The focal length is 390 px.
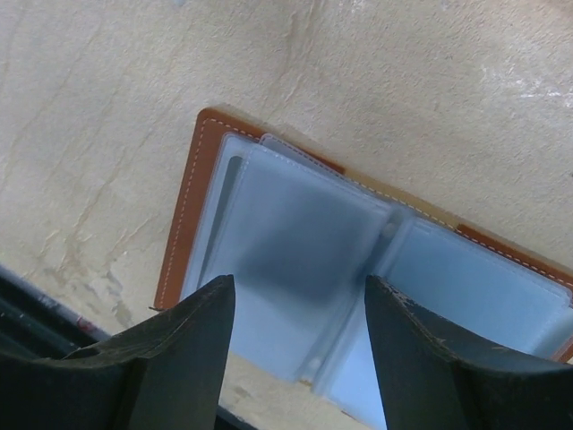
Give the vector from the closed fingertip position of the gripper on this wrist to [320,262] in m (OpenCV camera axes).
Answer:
(0.008, -0.010, -0.002)

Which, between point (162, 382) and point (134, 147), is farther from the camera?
point (134, 147)

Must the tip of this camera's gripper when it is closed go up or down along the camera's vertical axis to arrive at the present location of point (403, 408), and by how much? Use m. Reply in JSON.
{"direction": "down", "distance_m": 0.020}

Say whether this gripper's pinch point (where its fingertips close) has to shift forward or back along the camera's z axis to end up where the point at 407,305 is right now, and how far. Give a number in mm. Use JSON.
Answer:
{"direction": "back", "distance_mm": 41}

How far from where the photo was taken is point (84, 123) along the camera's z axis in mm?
170

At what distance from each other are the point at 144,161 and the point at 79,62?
0.152 feet

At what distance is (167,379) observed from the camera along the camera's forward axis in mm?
78

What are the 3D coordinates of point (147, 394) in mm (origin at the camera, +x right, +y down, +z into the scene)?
(-24, 31, 68)

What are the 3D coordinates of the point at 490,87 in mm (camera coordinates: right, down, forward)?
(63, -40, 118)

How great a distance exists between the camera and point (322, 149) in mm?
141

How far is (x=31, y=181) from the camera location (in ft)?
0.631

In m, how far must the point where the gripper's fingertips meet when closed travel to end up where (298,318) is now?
0.018

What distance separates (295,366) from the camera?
0.169m

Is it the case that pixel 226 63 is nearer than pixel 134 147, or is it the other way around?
pixel 226 63

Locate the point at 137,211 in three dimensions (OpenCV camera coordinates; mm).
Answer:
(-67, -1, 179)

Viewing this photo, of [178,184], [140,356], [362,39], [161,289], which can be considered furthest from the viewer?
[161,289]

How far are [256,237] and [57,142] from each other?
10.4 cm

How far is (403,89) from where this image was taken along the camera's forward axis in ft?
0.413

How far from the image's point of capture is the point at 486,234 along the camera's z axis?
0.437ft

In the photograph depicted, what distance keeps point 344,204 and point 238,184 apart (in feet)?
0.133

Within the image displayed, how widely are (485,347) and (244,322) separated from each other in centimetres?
11.1

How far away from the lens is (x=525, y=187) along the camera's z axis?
124 mm

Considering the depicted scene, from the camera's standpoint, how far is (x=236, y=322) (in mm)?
170

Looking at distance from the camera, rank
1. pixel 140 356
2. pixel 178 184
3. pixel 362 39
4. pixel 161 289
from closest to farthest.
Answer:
pixel 140 356, pixel 362 39, pixel 178 184, pixel 161 289

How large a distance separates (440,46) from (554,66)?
0.110ft

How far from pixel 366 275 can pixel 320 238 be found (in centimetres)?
2.2
